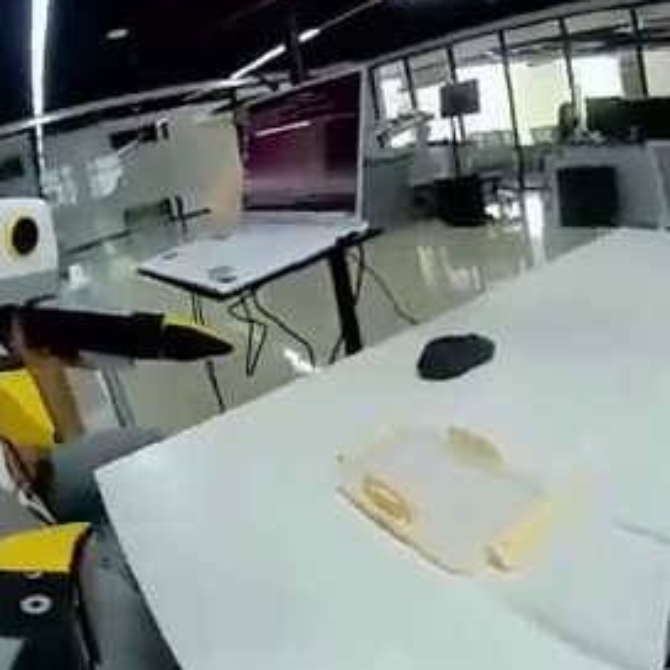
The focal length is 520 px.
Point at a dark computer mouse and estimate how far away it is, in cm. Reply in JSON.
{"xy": [449, 358], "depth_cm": 60.8}
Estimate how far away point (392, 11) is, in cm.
525.9
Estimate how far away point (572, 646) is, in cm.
23.7
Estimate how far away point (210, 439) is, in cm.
53.8
